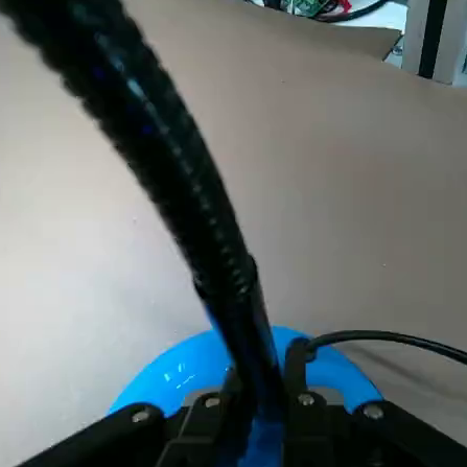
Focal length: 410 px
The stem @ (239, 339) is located 7.4 centimeters from the end effector's fingertips.
